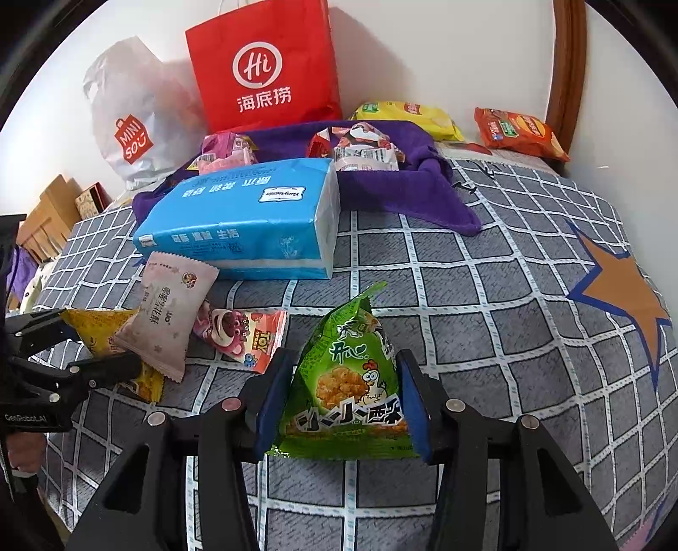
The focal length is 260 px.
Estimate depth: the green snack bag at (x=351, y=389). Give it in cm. Roughly 9.4 centimeters.
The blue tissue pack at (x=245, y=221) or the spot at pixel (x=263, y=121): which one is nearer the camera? The blue tissue pack at (x=245, y=221) is closer.
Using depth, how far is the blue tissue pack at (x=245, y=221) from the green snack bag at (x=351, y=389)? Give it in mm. Somewhere around 108 millimeters.
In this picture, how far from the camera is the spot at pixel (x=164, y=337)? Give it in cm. Looks like 12.7 centimeters.
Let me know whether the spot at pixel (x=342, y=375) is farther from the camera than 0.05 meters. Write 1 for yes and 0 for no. 1
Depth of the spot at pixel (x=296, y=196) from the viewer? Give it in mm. Somewhere near 146 millimeters.
